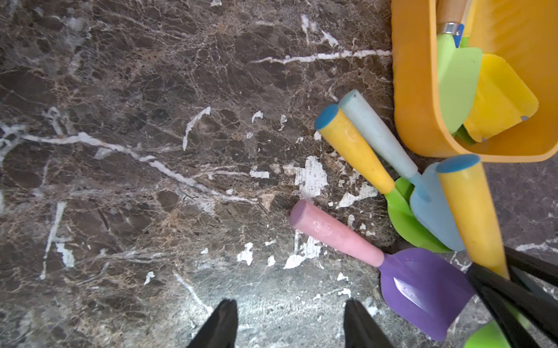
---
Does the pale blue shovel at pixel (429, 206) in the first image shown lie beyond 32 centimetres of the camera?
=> No.
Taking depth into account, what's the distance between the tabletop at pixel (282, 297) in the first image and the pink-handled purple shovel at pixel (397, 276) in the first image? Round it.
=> Roughly 12 centimetres.
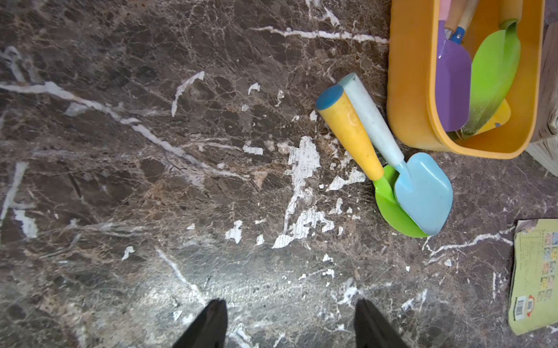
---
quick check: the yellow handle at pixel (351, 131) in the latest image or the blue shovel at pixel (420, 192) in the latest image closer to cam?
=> The yellow handle.
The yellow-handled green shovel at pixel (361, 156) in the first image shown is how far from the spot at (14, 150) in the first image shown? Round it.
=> Roughly 27 centimetres.
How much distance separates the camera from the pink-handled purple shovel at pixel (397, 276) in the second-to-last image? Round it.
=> Roughly 23 centimetres.
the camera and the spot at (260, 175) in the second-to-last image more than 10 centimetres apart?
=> Yes.
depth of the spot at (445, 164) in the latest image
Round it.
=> Roughly 29 centimetres.
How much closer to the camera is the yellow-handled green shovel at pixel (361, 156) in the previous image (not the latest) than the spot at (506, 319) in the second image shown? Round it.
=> 15 centimetres.
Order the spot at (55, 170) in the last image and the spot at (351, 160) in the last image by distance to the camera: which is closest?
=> The spot at (55, 170) in the last image.
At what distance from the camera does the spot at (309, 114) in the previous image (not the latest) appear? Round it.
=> Roughly 23 centimetres.
